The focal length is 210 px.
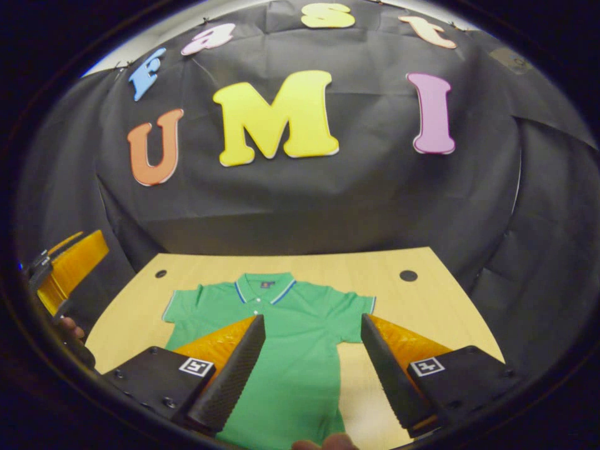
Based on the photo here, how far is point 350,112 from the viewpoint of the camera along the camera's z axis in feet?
1.515

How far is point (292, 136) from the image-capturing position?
509 mm

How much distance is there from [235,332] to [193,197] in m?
0.618

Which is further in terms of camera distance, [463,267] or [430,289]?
[463,267]

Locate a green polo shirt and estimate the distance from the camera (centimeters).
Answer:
(289,350), 32.0 centimeters

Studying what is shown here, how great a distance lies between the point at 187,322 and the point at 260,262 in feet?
1.107

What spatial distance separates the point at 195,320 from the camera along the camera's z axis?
1.321 ft

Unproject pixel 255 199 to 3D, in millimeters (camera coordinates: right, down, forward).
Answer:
(-133, -89, 593)

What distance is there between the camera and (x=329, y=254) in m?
0.670

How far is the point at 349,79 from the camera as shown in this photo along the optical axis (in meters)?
0.421

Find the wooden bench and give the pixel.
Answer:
(446, 312)

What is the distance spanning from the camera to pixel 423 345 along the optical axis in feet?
0.248

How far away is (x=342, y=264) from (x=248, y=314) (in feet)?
1.085

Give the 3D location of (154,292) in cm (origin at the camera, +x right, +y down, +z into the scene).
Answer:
(-49.6, 25.0, 50.8)

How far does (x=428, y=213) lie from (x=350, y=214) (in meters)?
0.269

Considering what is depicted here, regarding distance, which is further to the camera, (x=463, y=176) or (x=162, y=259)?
(x=162, y=259)

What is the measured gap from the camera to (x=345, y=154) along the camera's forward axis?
0.511 metres

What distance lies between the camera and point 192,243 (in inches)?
27.47

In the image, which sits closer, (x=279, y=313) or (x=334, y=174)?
(x=279, y=313)
